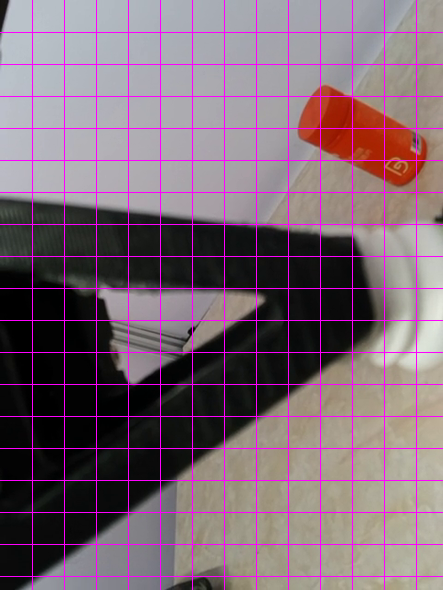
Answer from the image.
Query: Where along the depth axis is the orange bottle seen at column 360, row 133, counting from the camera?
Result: around 0.367 m
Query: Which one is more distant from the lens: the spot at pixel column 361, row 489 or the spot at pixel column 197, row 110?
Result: the spot at pixel column 197, row 110
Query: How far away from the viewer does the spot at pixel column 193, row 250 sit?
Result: around 0.065 m
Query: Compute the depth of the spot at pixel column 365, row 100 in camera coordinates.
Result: around 0.520 m
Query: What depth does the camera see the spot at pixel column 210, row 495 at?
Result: around 0.610 m
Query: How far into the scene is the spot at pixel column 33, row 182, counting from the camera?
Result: around 0.693 m
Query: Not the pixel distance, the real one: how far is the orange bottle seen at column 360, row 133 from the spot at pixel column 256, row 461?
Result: around 0.368 m
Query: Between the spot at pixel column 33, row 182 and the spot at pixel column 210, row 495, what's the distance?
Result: around 0.534 m
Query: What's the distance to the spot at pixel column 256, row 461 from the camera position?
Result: around 0.525 m
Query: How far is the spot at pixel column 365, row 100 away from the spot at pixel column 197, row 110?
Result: around 0.224 m
